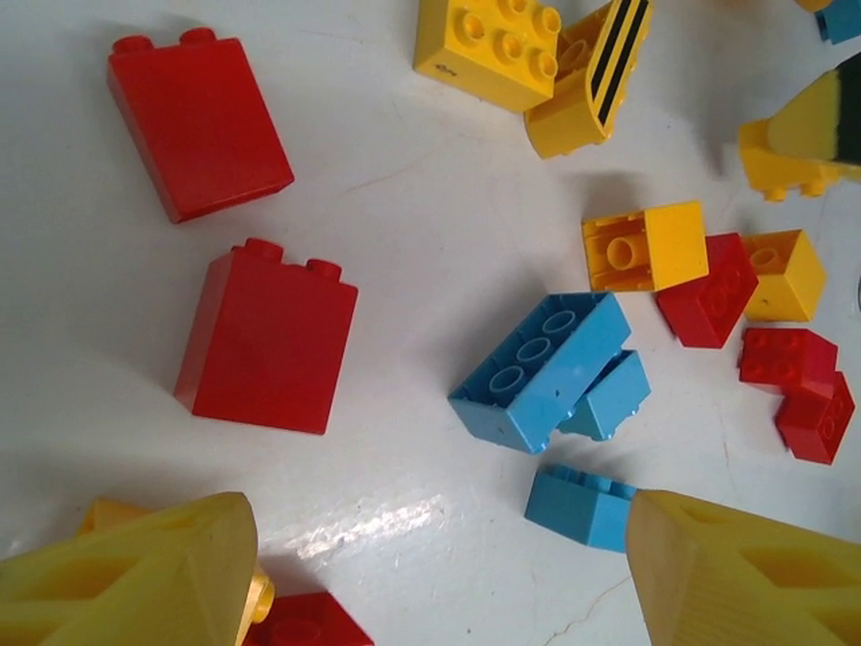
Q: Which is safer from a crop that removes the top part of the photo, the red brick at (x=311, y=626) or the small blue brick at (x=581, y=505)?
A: the red brick
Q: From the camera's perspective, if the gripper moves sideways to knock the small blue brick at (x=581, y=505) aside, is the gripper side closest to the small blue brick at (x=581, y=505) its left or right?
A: right
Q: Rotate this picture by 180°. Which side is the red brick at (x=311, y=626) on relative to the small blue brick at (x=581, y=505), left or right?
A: right
